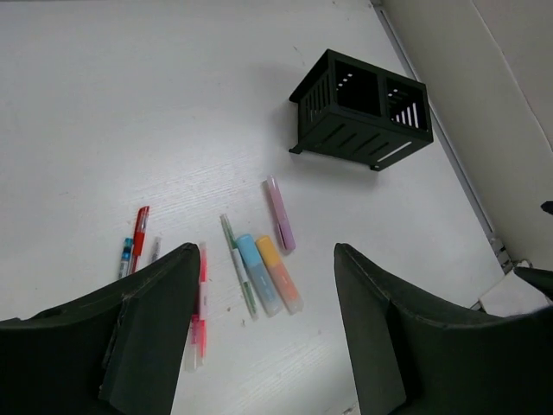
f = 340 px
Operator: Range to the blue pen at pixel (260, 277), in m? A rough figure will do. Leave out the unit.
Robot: 0.47
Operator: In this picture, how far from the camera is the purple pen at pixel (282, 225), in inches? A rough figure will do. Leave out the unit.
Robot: 20
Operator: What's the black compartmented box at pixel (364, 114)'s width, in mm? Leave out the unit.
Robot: 148
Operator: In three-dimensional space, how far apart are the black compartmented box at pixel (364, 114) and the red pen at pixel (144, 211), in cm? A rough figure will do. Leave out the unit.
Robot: 32
